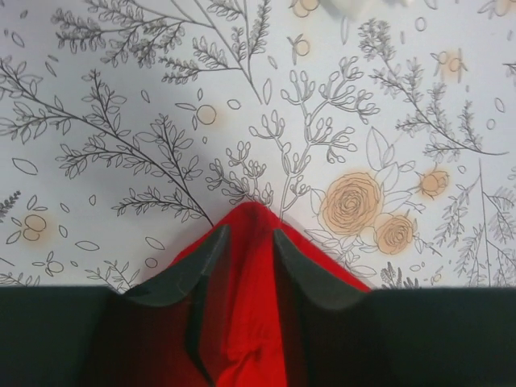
The side-to-side move that centers the gripper on the red cloth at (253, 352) is 3 mm right.
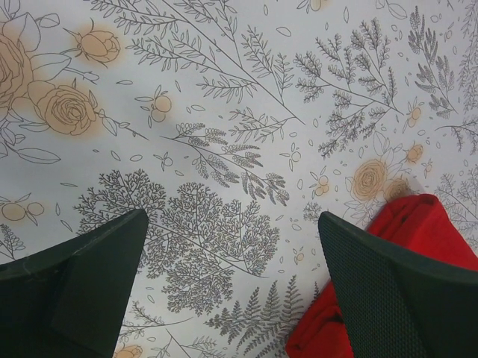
The side-to-side move that centers the gripper on the red cloth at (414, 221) is 163 mm right.
